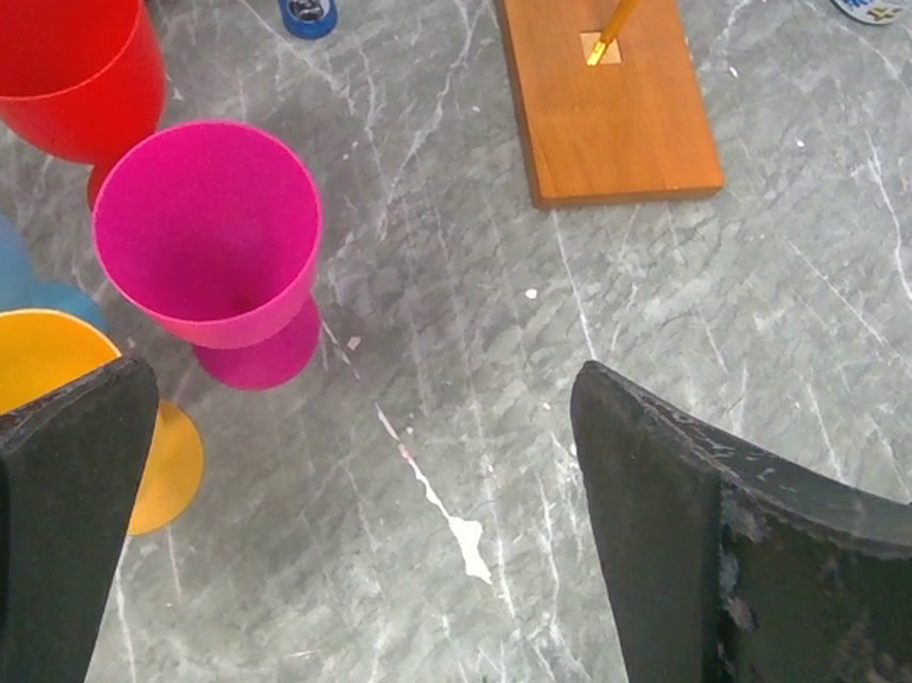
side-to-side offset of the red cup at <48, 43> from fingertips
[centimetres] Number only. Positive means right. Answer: -16.1
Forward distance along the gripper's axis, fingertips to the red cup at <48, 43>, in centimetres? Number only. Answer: 22.7
